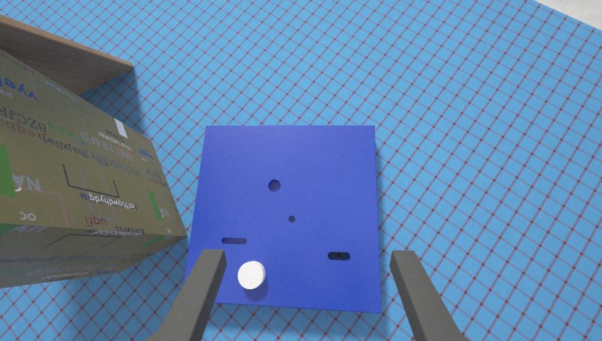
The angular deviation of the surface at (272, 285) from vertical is 90°.
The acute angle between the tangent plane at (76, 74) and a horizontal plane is 58°.
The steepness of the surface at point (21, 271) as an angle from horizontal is 90°.
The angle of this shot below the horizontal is 74°.
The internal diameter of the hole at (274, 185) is 1 cm.
